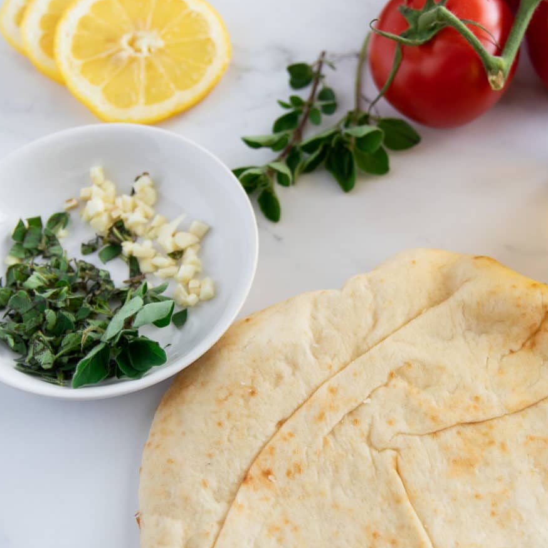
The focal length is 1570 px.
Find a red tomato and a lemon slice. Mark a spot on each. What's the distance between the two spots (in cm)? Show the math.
Red tomato: pixel (444, 56), depth ~ 55.2 cm
Lemon slice: pixel (141, 49), depth ~ 58.6 cm
Offset in the image plane ~ 11.3 cm
Depth offset = 58.6 - 55.2 = 3.4 cm
Total distance = sqrt(offset in the image plane**2 + depth offset**2) = sqrt(11.3**2 + 3.4**2) = 11.8 cm
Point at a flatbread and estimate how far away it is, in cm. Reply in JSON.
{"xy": [422, 538], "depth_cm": 48.9}
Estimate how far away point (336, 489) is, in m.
0.500
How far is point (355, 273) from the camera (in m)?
0.561
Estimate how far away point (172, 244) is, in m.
0.550
